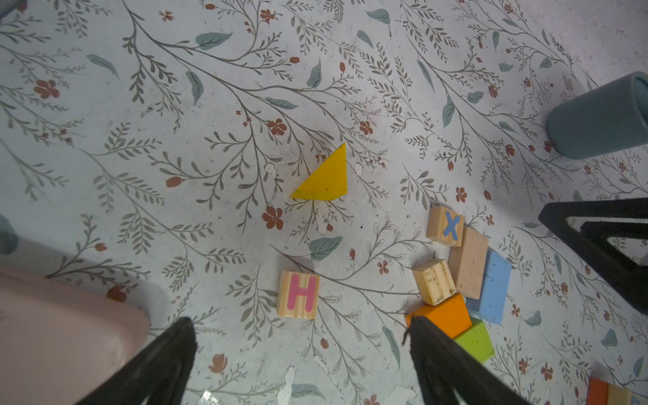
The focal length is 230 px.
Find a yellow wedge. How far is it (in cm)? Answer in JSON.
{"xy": [325, 186], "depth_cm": 17.4}
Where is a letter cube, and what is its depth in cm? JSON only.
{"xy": [298, 284], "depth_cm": 17.1}
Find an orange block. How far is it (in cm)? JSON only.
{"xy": [449, 315], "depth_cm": 20.5}
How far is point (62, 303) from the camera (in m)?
0.12
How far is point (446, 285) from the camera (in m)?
0.21
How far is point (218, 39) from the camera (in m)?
0.20
